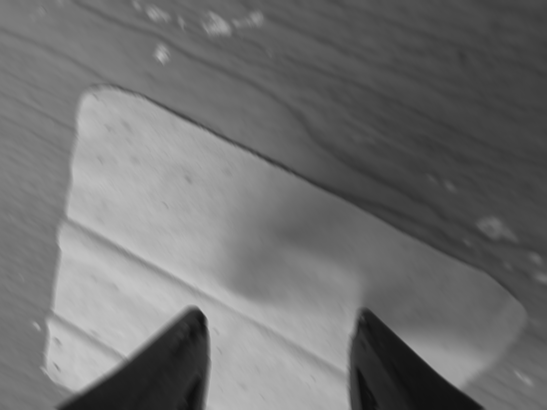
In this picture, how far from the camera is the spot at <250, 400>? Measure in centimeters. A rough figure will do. 12
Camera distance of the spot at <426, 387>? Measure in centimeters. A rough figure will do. 6
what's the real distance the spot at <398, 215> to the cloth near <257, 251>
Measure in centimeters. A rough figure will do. 4
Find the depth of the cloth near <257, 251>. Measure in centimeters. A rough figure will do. 10
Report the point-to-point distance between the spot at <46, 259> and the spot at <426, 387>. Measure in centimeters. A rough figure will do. 13
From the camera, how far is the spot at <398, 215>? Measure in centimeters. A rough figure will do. 9
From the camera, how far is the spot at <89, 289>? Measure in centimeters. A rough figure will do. 13
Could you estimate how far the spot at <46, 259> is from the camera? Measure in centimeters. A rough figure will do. 13
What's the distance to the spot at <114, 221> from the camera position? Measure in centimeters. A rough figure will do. 11
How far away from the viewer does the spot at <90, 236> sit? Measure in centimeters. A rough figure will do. 12
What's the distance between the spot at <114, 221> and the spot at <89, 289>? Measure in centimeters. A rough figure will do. 3
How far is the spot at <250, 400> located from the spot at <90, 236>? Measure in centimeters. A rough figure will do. 8
